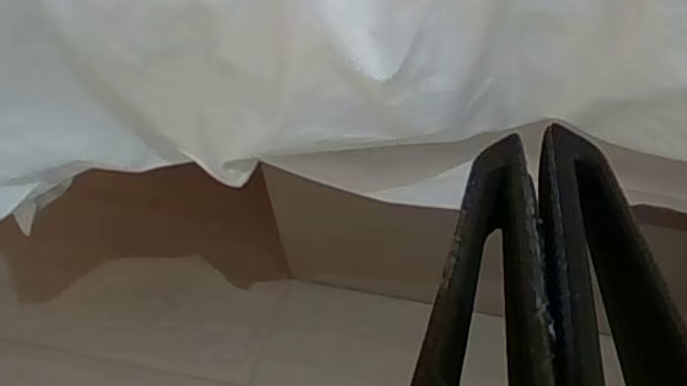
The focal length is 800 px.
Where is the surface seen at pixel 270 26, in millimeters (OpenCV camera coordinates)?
(-34, -83, 410)

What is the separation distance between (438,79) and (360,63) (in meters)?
0.042

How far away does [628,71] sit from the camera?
1.234ft

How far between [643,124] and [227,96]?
8.85 inches

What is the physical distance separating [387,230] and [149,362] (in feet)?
0.924

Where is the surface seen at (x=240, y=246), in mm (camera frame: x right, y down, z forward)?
(-110, 59, 918)

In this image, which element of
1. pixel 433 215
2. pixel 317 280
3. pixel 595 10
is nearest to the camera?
pixel 595 10

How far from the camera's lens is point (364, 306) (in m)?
0.854

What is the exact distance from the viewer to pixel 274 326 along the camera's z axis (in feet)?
2.790

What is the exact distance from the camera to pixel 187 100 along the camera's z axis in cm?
47.7

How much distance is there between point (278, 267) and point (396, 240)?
177 millimetres

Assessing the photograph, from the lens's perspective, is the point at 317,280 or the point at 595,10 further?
the point at 317,280

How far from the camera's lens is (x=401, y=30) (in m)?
0.397

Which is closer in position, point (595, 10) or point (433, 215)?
point (595, 10)

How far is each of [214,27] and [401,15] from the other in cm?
9.9

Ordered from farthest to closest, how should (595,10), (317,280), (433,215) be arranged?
(317,280) → (433,215) → (595,10)

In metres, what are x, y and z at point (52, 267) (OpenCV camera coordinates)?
(-0.310, 0.081, 0.925)

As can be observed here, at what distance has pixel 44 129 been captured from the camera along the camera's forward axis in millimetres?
559

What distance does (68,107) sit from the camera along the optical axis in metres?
0.539

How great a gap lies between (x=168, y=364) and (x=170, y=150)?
35.8cm

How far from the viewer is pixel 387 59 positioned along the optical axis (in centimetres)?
40.5

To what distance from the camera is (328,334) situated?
83.7 cm
